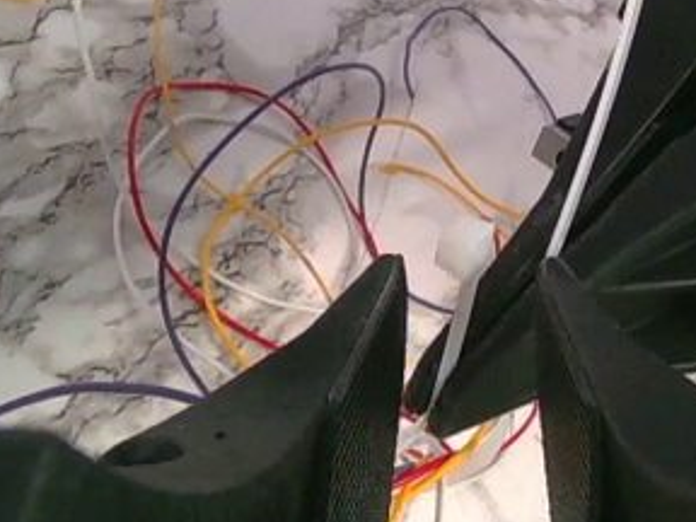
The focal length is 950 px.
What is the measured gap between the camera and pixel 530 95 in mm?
465

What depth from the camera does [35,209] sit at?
263 mm

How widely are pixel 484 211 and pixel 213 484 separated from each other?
1.103 feet

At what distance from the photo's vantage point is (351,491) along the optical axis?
10.2cm

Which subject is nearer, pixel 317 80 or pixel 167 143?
pixel 167 143

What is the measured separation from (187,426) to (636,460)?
0.039m

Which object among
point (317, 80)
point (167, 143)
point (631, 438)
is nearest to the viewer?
point (631, 438)

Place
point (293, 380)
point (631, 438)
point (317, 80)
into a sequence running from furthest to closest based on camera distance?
point (317, 80) → point (293, 380) → point (631, 438)

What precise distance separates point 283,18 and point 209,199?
0.101 metres

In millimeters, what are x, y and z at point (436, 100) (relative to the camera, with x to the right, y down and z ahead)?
(39, -70, 409)

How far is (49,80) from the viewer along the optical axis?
0.933ft

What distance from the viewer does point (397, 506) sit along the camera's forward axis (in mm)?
276

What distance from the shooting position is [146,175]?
291mm

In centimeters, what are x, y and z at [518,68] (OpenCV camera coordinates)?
(8.7, -9.8, 47.0)

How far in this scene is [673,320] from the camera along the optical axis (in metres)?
0.195

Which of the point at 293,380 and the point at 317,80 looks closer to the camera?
the point at 293,380

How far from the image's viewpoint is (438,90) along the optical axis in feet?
1.361

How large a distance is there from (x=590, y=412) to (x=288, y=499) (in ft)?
0.100

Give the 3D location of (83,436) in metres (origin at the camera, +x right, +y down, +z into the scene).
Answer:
(-0.062, 0.041, 0.244)

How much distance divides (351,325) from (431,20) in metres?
0.346

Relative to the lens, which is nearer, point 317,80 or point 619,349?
point 619,349

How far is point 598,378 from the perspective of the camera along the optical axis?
0.310 ft

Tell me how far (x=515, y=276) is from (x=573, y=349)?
0.206ft
